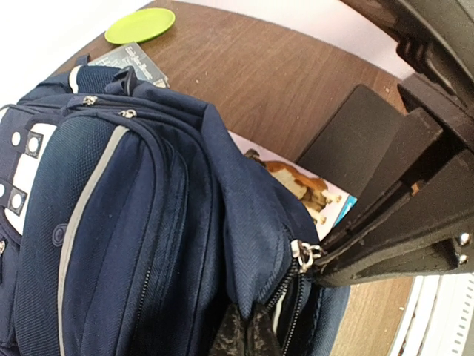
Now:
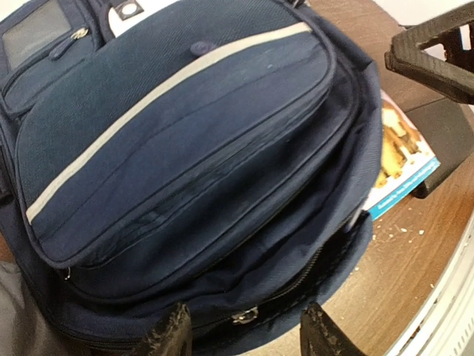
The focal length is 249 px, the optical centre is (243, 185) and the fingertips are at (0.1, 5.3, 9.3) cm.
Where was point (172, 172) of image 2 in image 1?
out of view
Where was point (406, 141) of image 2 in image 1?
[309, 199]
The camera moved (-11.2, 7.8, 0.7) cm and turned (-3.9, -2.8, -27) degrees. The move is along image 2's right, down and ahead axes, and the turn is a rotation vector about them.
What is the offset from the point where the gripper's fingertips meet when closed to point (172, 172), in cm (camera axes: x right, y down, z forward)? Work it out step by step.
Same point in image 1: out of view, so can't triangulate
Depth ≈ 11.5 cm
Right of the camera = (x − centre x) × depth ÷ focal length = (172 − 243) × 11.5 ÷ 249 = -3.3 cm
Down from the camera = (y − centre y) × depth ÷ focal length = (172 − 185) × 11.5 ÷ 249 = -0.6 cm
Offset = (right, down, depth) − fingertips = (-3.3, -0.6, 11.5) − (0.1, 5.3, 9.3) = (-3.4, -5.9, 2.2) cm
Between the fingers? no
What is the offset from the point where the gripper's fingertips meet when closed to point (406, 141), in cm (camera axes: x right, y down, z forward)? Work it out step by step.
Same point in image 1: (309, 199)
Lens distortion: too large to triangulate
Depth ≈ 23.3 cm
Right of the camera ≈ 18.0 cm
Down from the camera ≈ -4.9 cm
Offset = (right, down, depth) − fingertips = (18.0, -4.9, 23.3) − (0.1, 5.3, 9.3) = (17.9, -10.2, 14.0) cm
Between the fingers? no
